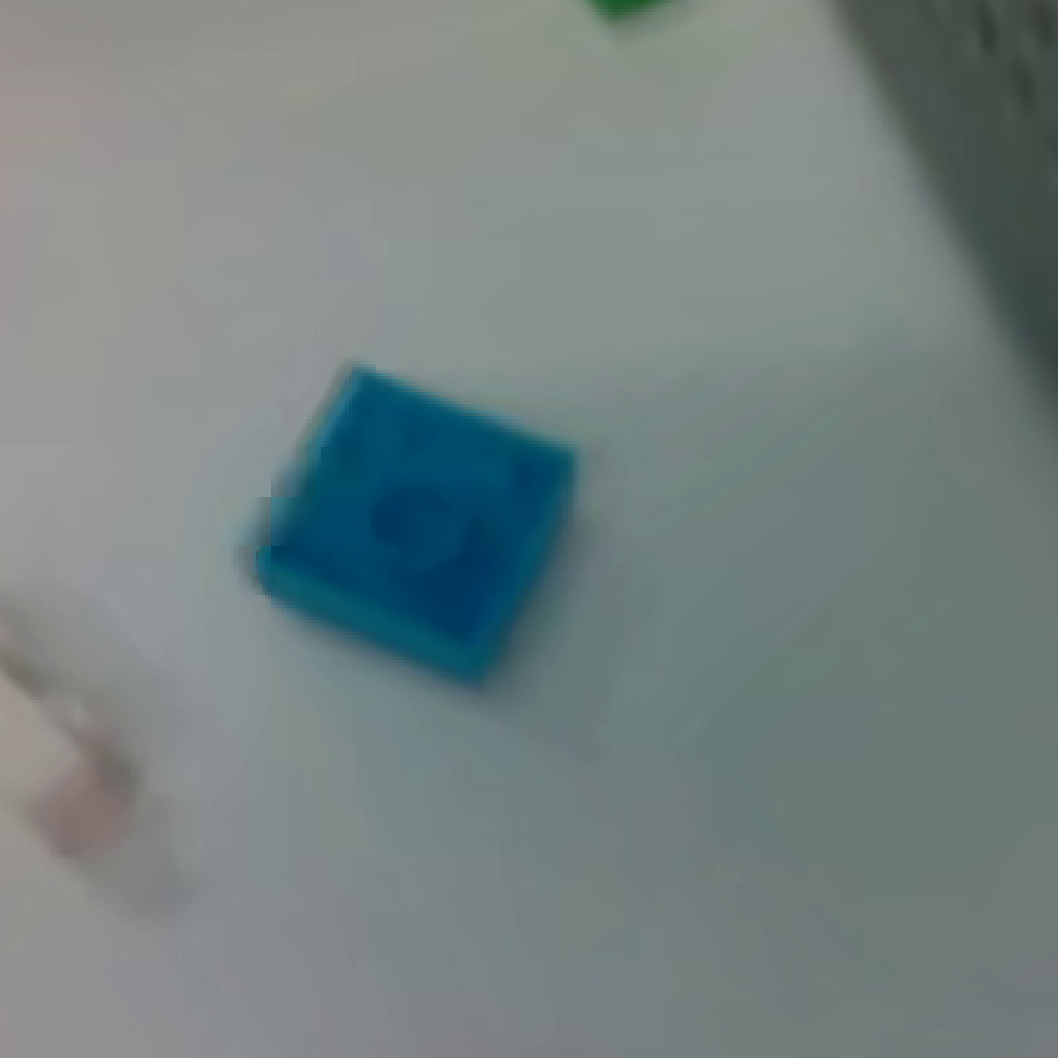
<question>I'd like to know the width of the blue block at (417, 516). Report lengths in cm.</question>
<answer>Roughly 3.3 centimeters.</answer>
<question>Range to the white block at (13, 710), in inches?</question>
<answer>That's 8.6 inches.</answer>
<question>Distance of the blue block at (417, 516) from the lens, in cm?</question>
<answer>About 22.8 centimeters.</answer>
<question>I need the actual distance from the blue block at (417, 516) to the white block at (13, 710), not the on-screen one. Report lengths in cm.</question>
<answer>approx 5.2 centimeters</answer>
